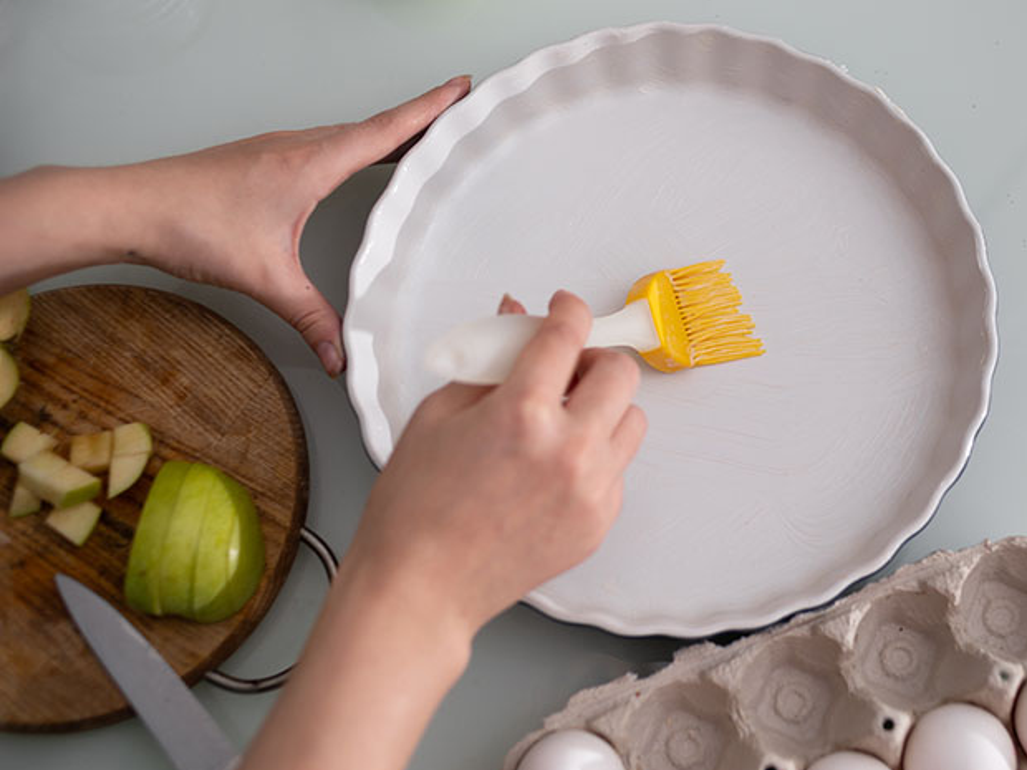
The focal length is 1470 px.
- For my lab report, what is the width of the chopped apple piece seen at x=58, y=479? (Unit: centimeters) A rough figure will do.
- Approximately 2 centimeters
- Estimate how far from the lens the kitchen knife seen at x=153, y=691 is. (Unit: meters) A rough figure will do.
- Approximately 0.60 meters
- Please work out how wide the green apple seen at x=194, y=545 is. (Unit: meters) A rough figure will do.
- Approximately 0.06 meters
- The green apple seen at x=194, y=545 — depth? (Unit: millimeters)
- Approximately 605 millimeters
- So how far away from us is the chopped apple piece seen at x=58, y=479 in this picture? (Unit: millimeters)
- Approximately 634 millimeters
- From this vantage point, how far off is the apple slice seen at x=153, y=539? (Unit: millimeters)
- Approximately 608 millimeters
